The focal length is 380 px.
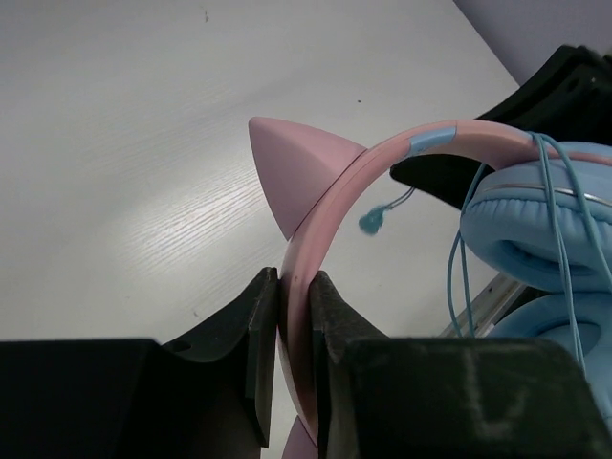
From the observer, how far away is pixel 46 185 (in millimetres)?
362

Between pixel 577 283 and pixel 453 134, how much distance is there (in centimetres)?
9.4

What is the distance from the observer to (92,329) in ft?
1.114

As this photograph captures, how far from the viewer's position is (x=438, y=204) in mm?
520

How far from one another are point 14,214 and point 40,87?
14.2cm

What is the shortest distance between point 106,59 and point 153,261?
24.2 centimetres

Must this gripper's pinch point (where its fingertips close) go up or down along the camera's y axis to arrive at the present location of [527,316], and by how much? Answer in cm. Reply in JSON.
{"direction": "down", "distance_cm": 2.8}

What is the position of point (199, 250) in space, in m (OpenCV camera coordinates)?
(-0.115, 0.016, 0.394)

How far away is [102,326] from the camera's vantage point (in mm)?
343

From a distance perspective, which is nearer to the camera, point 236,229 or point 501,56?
point 236,229

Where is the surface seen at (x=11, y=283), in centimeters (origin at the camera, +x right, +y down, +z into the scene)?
(-26.4, 4.3, 32.9)

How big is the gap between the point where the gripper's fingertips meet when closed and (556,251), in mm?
110

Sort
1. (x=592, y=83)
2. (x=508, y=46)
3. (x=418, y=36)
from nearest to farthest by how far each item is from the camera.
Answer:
(x=592, y=83), (x=418, y=36), (x=508, y=46)

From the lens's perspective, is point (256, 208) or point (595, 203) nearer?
point (595, 203)

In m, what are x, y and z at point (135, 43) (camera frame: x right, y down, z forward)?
(-0.206, -0.227, 0.439)

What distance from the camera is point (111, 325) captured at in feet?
1.134

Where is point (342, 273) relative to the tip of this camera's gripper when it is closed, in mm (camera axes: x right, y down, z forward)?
(46, 29, 291)

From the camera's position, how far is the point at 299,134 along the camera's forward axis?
14.6cm

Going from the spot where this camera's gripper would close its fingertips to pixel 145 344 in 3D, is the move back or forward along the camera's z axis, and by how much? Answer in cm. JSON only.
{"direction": "back", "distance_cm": 11.2}

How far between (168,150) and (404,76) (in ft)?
1.228

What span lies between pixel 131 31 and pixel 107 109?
0.114 metres

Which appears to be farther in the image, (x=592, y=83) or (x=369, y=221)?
(x=369, y=221)

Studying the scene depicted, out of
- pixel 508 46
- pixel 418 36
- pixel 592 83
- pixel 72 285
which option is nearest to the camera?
pixel 592 83

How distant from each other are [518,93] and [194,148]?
0.326 meters

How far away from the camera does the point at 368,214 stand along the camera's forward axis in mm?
477

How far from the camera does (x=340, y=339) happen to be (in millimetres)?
78

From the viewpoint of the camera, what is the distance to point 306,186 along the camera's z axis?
5.54 inches
